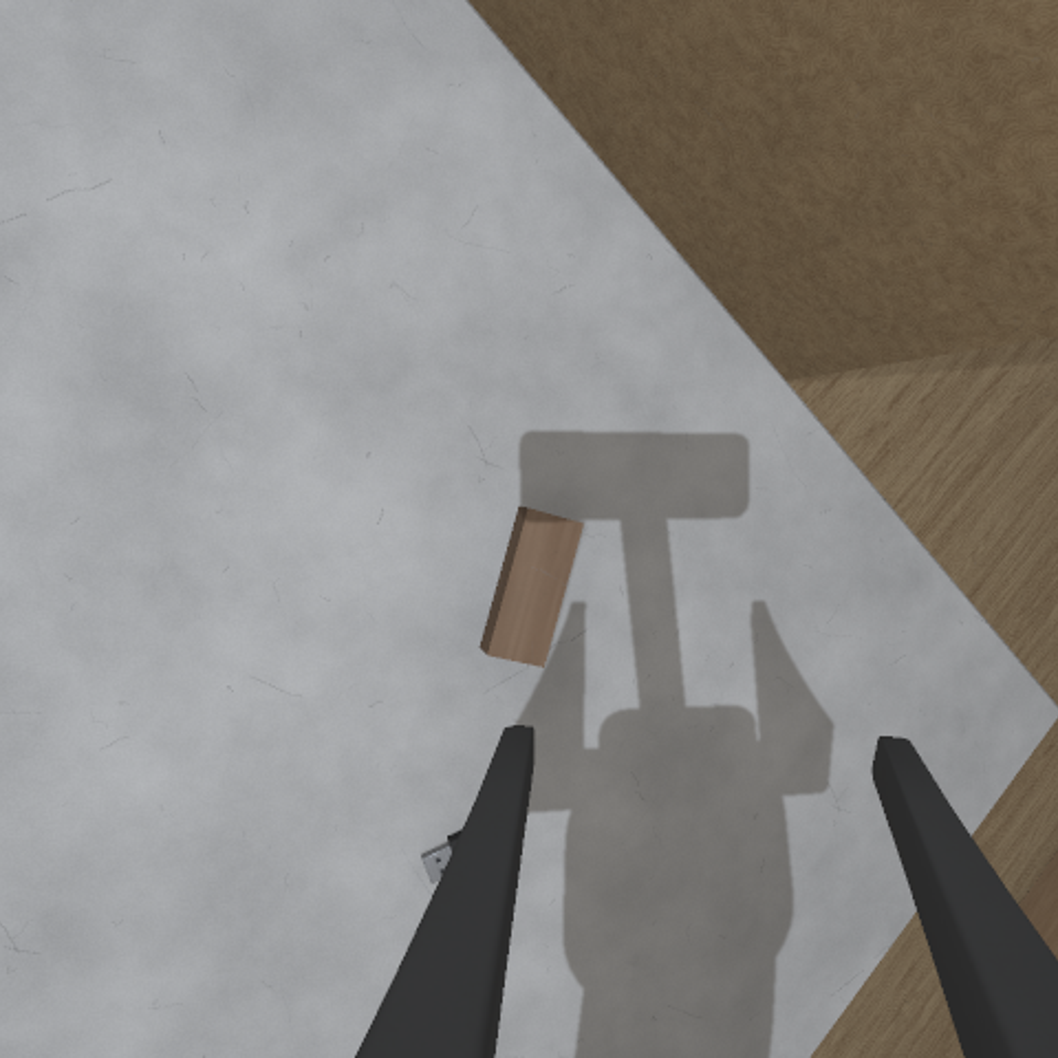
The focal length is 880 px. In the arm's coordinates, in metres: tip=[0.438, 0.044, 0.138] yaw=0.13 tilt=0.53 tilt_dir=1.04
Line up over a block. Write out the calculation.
Block: at (532, 587)
Spot straight below the gripper: (473, 586)
Offset right in the image ≈ 0.020 m
Offset up in the image ≈ 0.001 m
Image right, in the arm's axes = (cos(yaw), sin(yaw)) = (cos(0.13), sin(0.13)) = (0.992, 0.130)
Image up, in the arm's axes = (-sin(yaw), cos(yaw)) = (-0.130, 0.992)
Move = offset right * image right + offset up * image up = 0.020 * (0.992, 0.130) + 0.001 * (-0.130, 0.992) = (0.020, 0.004) m
Goal = tip + move = (0.438, 0.044) + (0.020, 0.004) = (0.458, 0.048) m
Length of the move = sqrt(0.020^2 + 0.004^2) = 0.02040 m
Lined up before the move (within 0.02 m)? 0.02040 >= 0.02, so no
